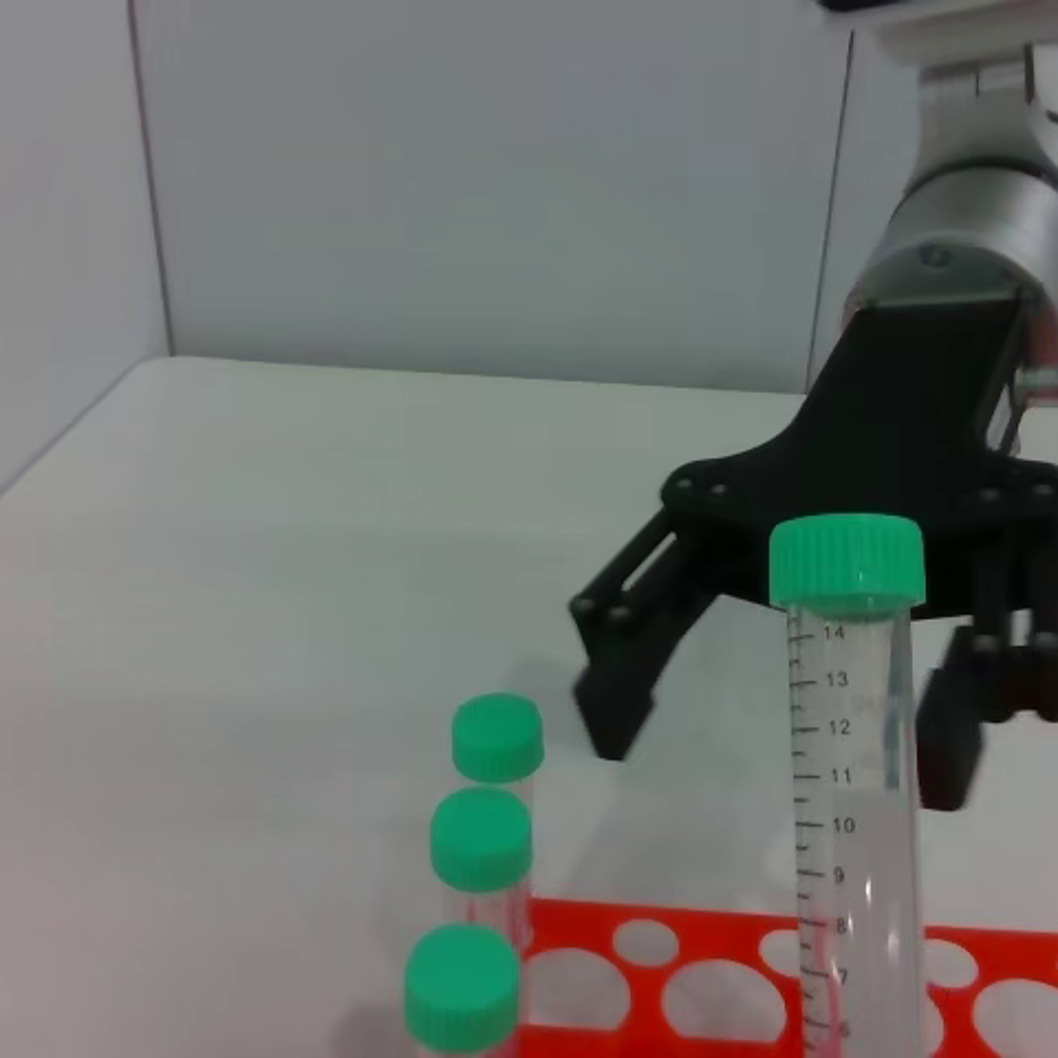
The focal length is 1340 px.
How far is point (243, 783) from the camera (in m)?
0.459
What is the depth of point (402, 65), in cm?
70.4
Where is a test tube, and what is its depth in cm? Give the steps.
Location: (466, 970)
Edge pixels: (404, 990), (519, 990)
Span in the image = 519 - 404 = 115 px
Physical span ≈ 2.0 cm
Distance = focal length * physical span / span in the image = 1340 * 2.0 / 115 = 23.3 cm
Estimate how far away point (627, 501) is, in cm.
64.8
